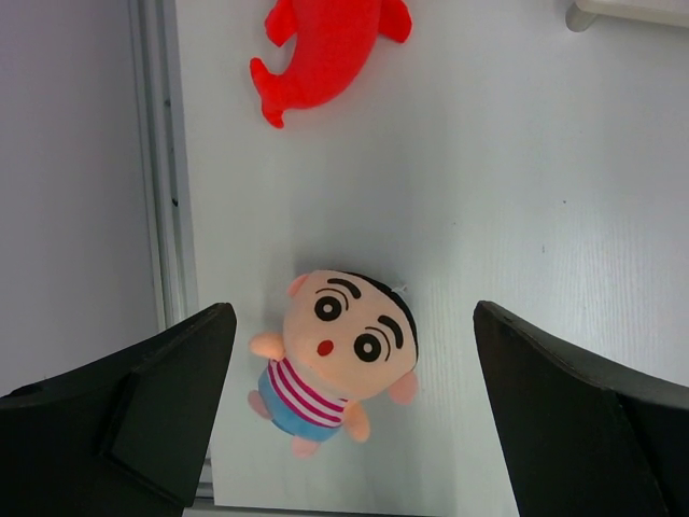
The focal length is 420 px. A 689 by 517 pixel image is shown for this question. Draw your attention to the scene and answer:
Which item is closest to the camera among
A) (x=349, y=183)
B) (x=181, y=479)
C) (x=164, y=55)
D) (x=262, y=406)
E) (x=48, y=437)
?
(x=48, y=437)

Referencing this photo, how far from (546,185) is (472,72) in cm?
12.5

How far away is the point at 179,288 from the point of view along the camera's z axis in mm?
465

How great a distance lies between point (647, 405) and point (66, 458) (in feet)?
0.289

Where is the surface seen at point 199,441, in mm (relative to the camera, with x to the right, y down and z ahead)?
(-42, 51, 118)

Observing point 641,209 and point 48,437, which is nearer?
point 48,437

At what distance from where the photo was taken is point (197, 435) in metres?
0.116

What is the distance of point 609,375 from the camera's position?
0.082 meters

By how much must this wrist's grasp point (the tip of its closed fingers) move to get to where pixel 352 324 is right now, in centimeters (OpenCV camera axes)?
(0.1, 3.3, 18.6)

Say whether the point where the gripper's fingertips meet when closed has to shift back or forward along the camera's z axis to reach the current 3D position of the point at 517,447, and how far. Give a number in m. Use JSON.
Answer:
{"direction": "back", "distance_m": 0.039}

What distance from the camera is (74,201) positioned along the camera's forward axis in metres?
0.384

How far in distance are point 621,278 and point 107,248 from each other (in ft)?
1.641

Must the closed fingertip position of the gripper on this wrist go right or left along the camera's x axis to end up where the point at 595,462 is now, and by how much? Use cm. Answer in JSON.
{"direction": "right", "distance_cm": 4.3}

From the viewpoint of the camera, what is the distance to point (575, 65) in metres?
0.374

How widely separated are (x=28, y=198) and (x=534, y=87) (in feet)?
1.462

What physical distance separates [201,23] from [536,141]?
0.348 metres

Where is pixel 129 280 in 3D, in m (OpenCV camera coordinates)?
(-0.239, 0.023, 0.453)

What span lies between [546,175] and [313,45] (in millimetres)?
238

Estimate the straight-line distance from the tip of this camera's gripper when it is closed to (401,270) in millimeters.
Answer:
269

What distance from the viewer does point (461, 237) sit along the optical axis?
0.402m

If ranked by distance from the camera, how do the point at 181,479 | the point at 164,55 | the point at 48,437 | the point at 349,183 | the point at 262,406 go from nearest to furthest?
the point at 48,437
the point at 181,479
the point at 262,406
the point at 349,183
the point at 164,55

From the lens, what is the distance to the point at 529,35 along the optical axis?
0.377 m

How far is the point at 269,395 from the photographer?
1.229 feet

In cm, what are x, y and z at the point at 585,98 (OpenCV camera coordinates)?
(21.2, -14.5, 37.5)

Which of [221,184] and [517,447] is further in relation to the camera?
[221,184]

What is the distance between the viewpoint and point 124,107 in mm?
451
